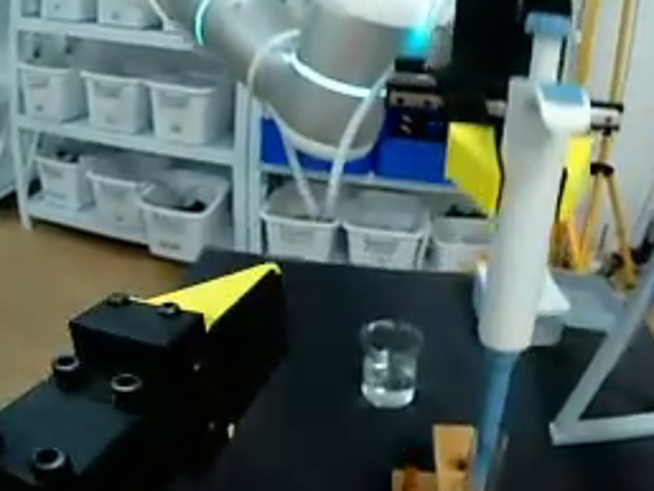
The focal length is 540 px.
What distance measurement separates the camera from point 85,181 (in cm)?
232.5

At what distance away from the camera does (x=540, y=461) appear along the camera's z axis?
50.5 cm

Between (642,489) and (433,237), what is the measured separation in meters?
1.711

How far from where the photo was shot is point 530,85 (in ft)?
0.561

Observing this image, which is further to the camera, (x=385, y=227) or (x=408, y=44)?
(x=385, y=227)

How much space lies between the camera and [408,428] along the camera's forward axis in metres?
0.564

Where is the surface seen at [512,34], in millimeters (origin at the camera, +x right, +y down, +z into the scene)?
(95, -109, 251)

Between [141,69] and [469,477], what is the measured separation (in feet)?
8.327

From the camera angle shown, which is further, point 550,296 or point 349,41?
point 550,296

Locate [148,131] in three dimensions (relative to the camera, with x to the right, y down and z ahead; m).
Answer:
(-0.767, -0.427, 2.164)

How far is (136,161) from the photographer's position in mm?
2374

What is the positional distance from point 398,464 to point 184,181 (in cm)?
197.6

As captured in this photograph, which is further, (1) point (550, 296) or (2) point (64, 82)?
(2) point (64, 82)

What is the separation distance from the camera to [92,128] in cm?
210.6

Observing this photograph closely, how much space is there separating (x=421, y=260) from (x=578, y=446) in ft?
5.343

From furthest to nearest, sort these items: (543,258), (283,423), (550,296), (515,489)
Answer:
(550,296) → (283,423) → (515,489) → (543,258)

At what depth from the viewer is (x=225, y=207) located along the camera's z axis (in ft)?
7.264

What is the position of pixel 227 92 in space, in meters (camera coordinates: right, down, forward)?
(-0.421, -0.593, 2.121)

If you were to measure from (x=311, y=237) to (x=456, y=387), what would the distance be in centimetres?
150.8

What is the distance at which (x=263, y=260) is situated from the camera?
895 mm

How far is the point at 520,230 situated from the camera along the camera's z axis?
0.197 m

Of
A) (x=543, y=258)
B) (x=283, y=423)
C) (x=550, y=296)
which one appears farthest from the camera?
(x=550, y=296)

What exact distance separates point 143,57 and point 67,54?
480mm
